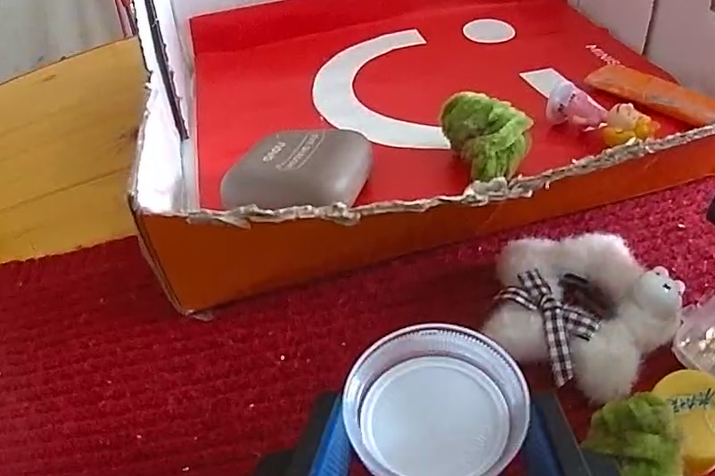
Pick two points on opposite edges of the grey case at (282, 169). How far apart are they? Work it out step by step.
Physical size ≈ 5.2 cm
Edge pixels: (227, 171), (370, 168)
Apparent size = sqrt((370 - 227)^2 + (171 - 168)^2) = 143 px
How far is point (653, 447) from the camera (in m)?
0.12
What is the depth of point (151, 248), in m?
0.15
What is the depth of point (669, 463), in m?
0.12
